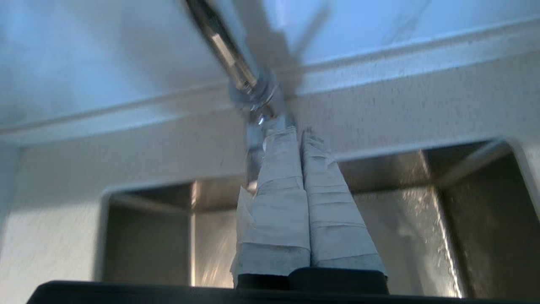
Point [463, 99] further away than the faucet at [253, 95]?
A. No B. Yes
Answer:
B. Yes
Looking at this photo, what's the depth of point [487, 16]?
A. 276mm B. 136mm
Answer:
A. 276mm
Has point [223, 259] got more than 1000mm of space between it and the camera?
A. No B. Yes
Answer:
A. No
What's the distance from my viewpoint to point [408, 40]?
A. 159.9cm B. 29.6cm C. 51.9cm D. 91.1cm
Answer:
B. 29.6cm
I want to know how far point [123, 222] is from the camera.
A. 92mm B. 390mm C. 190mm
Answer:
B. 390mm
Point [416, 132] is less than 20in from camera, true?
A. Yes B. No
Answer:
A. Yes
